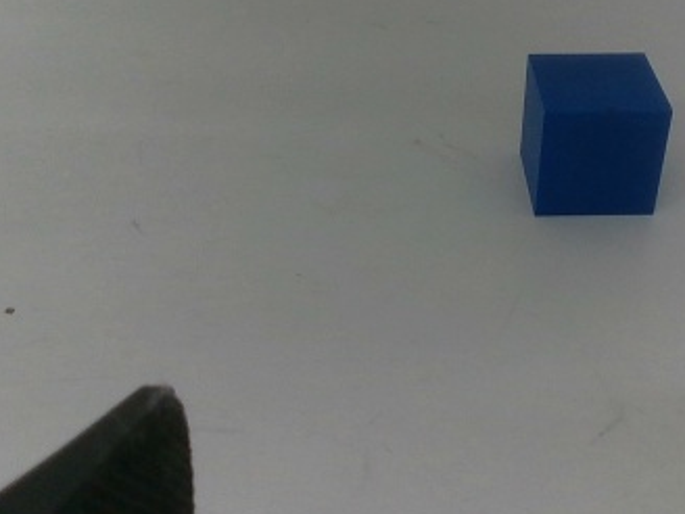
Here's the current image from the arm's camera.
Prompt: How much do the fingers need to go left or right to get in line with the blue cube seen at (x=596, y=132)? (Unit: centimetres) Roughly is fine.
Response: It's 6 centimetres right.

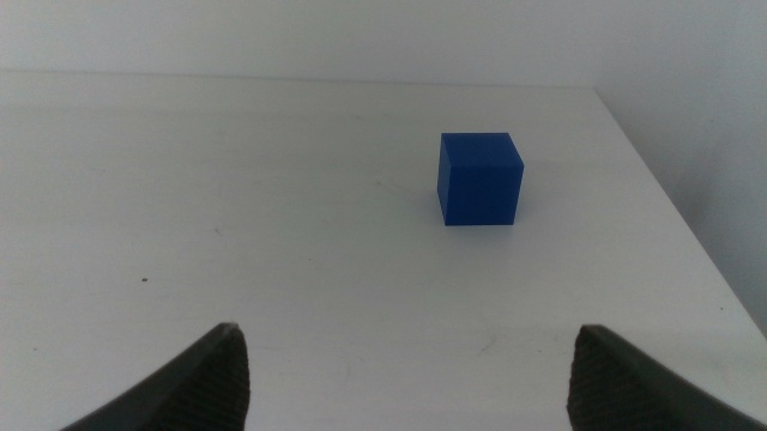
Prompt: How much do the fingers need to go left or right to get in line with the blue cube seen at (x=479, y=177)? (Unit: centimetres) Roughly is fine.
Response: It's 6 centimetres right.

